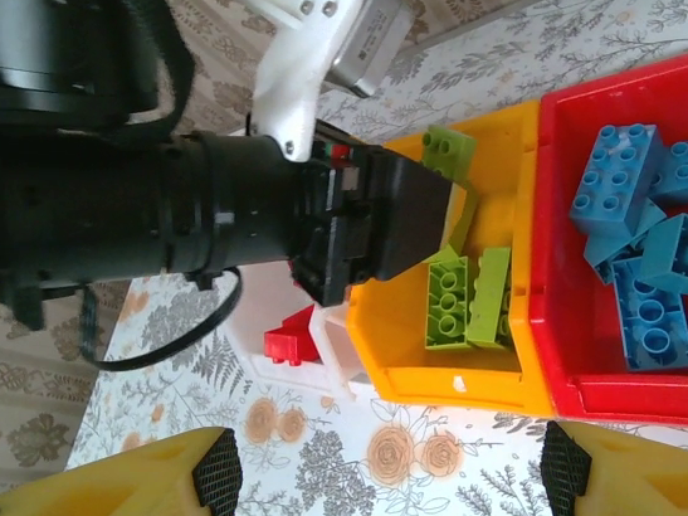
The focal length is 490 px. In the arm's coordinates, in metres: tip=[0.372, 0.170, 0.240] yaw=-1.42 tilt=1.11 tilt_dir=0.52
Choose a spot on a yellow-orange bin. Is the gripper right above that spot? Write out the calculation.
Yellow-orange bin: pixel (491, 379)
Where the gripper would land: (650, 511)
Error right in the image ≈ -0.056 m
Error up in the image ≈ 0.069 m
Image right, in the arm's axes = (cos(yaw), sin(yaw)) = (cos(-1.42), sin(-1.42)) = (0.150, -0.989)
Image up, in the arm's axes = (-sin(yaw), cos(yaw)) = (0.989, 0.150)
Move = error right · image right + error up · image up = -0.056 · (0.150, -0.989) + 0.069 · (0.989, 0.150) = (0.060, 0.066) m
Target = tip + move = (0.372, 0.170) + (0.060, 0.066) = (0.432, 0.236) m
Distance to move = √(0.060² + 0.066²) = 0.089 m
Lined up (within 0.02 m)? 0.089 ≥ 0.02, so no
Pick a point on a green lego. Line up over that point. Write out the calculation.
Green lego: pixel (488, 329)
Where the gripper would land: (650, 511)
Error right in the image ≈ -0.058 m
Error up in the image ≈ 0.104 m
Image right, in the arm's axes = (cos(yaw), sin(yaw)) = (cos(-1.42), sin(-1.42)) = (0.150, -0.989)
Image up, in the arm's axes = (-sin(yaw), cos(yaw)) = (0.989, 0.150)
Move = error right · image right + error up · image up = -0.058 · (0.150, -0.989) + 0.104 · (0.989, 0.150) = (0.094, 0.073) m
Target = tip + move = (0.372, 0.170) + (0.094, 0.073) = (0.466, 0.243) m
Distance to move = √(0.094² + 0.073²) = 0.119 m
Lined up before moving (within 0.02 m)? 0.119 ≥ 0.02, so no
